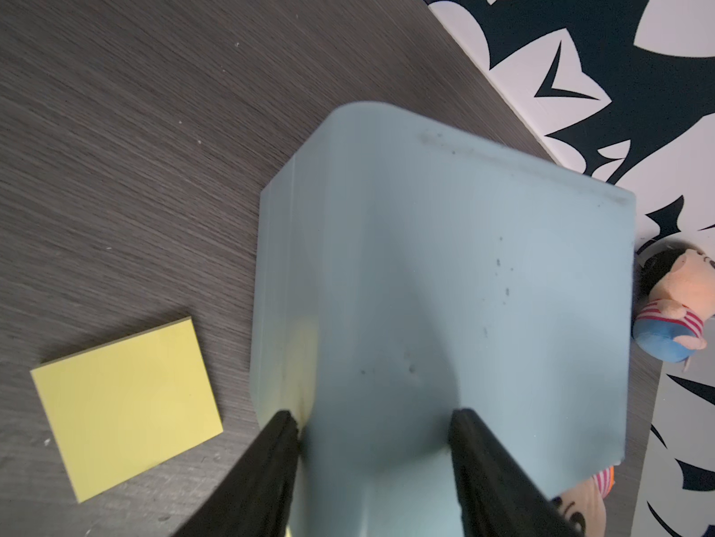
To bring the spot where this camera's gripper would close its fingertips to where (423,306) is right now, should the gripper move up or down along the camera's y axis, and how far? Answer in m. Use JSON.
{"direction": "up", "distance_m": 0.037}

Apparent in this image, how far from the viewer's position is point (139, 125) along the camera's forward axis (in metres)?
0.191

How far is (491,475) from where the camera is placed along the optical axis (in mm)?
69

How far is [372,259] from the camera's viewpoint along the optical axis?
7.8 cm

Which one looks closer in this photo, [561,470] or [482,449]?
[482,449]

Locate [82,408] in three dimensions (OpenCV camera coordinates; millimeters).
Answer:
(-157, 75, 180)

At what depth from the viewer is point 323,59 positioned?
243 mm

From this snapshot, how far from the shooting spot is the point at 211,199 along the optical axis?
0.690 ft

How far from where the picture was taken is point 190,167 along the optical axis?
0.204 meters

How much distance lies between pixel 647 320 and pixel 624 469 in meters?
0.251

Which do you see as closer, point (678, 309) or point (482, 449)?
point (482, 449)

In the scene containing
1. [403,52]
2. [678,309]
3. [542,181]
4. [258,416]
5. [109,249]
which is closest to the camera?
[542,181]

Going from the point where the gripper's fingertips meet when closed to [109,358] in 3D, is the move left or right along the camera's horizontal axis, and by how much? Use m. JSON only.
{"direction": "left", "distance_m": 0.150}

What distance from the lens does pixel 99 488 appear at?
184 millimetres

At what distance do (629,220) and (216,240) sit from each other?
0.242 m

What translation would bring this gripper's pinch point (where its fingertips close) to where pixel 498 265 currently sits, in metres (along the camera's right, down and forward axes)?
(0.044, -0.048, 0.003)

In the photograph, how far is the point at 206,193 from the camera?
209mm

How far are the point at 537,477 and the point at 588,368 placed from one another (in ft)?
0.160

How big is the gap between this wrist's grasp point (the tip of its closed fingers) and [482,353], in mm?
43

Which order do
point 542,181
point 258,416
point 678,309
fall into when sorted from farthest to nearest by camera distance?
point 678,309, point 258,416, point 542,181

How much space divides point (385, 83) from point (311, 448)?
0.282 meters

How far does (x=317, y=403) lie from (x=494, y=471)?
0.144 feet

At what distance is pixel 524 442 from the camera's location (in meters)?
0.109

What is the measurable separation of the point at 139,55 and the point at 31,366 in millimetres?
182

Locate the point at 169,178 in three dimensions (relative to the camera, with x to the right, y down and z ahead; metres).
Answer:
(-0.123, -0.056, 0.199)

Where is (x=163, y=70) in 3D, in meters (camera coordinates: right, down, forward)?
(-0.126, -0.121, 0.195)

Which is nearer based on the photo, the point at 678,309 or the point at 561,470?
the point at 561,470
